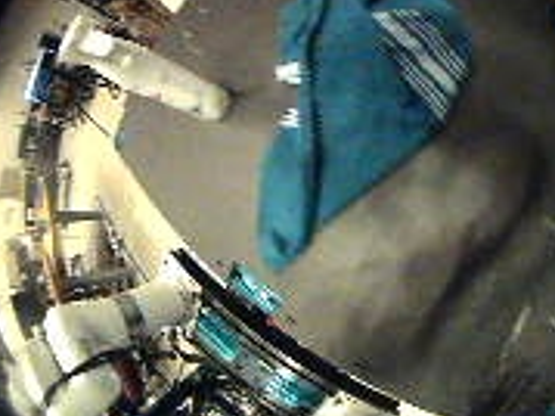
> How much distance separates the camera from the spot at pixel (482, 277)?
0.191 m
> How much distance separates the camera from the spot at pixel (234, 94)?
0.370 m
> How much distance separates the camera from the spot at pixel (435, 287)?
0.222 m
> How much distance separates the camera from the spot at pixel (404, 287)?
0.241 m
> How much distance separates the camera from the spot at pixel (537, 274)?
0.150 m
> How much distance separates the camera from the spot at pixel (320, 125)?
0.281 m
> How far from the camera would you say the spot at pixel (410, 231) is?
0.237 m
